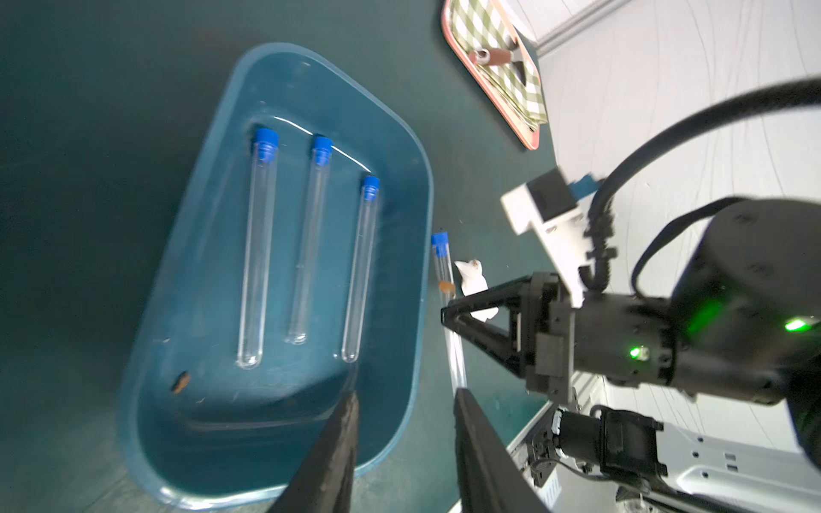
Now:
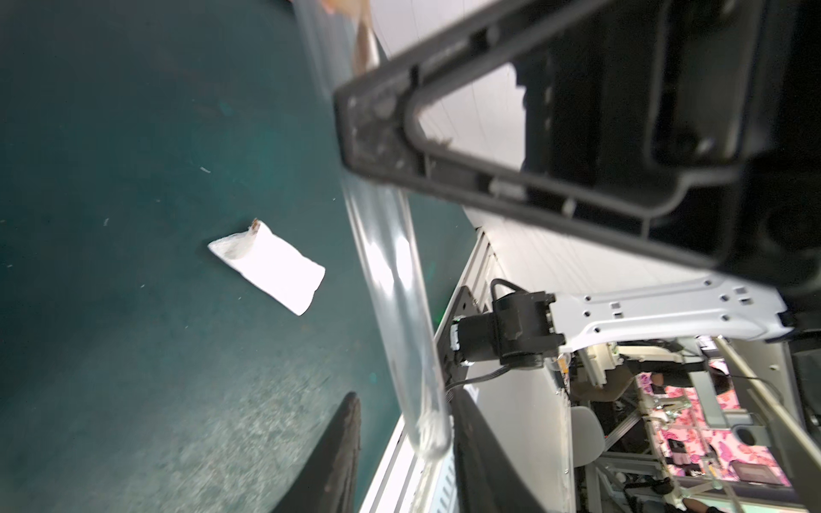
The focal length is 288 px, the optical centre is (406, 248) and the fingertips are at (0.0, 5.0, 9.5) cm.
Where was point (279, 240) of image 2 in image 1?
[484, 280]
